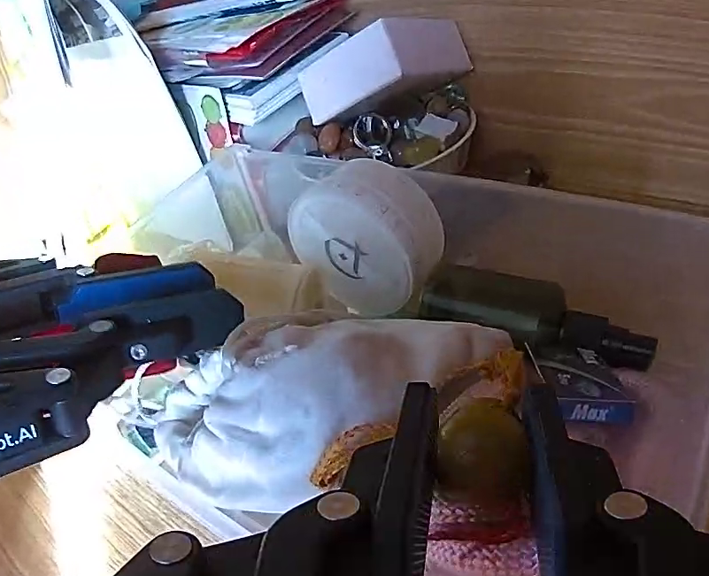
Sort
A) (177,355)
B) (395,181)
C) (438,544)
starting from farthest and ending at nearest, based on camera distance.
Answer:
(395,181)
(177,355)
(438,544)

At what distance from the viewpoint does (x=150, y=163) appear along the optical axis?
35.5cm

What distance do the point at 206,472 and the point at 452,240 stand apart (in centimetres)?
14.4

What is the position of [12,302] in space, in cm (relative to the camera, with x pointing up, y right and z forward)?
(-0.6, -11.9, 16.1)

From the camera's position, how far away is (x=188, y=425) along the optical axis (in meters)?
0.161

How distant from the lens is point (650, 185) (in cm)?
28.4

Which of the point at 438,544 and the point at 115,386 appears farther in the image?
the point at 115,386

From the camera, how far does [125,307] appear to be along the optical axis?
157 mm

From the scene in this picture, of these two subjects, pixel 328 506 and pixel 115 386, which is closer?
pixel 328 506

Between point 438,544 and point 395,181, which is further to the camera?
point 395,181

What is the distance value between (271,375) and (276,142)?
20.6 centimetres

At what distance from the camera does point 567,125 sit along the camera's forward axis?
293 millimetres

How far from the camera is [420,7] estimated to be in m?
0.300

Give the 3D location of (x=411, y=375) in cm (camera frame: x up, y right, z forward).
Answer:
(-2.5, 1.5, 15.2)

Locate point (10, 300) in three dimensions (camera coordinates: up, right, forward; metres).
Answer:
(-0.005, -0.120, 0.161)

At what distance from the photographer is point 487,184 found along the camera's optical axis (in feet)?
0.674

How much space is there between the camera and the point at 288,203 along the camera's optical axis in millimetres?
298

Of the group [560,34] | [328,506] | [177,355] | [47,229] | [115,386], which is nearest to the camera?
[328,506]

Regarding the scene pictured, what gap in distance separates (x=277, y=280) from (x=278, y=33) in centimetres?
14.5

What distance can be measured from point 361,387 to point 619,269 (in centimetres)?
11.3

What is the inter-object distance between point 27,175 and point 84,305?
1.121 ft

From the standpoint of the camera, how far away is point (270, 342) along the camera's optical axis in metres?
0.153
